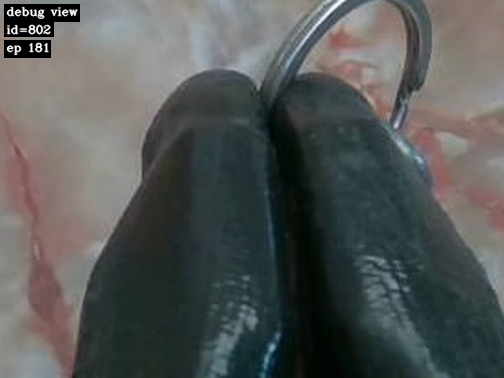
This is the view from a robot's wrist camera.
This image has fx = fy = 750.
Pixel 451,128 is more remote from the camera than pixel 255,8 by 0.104 metres.
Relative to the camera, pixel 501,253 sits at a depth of 0.513 metres.
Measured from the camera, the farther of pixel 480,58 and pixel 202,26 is pixel 480,58.
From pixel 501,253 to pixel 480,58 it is 0.173 metres.
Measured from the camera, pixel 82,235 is 0.342 metres away.
